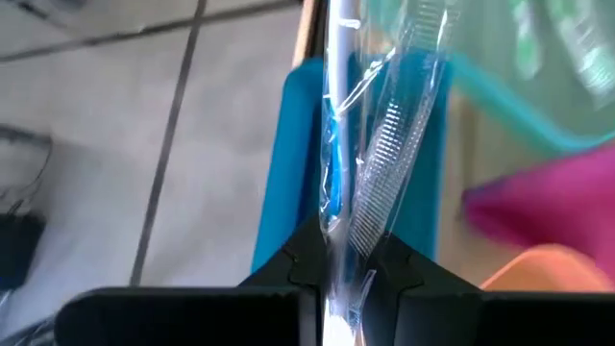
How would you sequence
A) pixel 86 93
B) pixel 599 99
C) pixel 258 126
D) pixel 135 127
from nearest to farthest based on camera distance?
1. pixel 599 99
2. pixel 258 126
3. pixel 135 127
4. pixel 86 93

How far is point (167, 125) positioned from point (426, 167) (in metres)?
1.707

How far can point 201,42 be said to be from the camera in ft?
5.703

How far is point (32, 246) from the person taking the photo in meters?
2.009

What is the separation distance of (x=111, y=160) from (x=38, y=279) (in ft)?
2.913

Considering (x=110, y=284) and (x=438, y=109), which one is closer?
(x=438, y=109)

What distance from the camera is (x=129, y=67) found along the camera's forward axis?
6.539 feet

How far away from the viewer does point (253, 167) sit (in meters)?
1.385

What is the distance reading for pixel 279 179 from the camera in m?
0.261

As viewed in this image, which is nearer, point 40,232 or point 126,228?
point 126,228

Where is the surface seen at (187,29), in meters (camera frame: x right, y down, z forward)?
(-0.712, -0.858, 1.809)

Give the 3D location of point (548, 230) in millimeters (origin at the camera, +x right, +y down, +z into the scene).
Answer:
(144, 33, 186)

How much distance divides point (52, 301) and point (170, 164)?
3.736 ft

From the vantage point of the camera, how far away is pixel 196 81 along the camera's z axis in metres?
1.685

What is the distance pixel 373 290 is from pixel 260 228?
0.178m

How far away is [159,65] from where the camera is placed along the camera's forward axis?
186.0cm

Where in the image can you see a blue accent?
[334,144]

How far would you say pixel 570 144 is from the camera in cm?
18.8
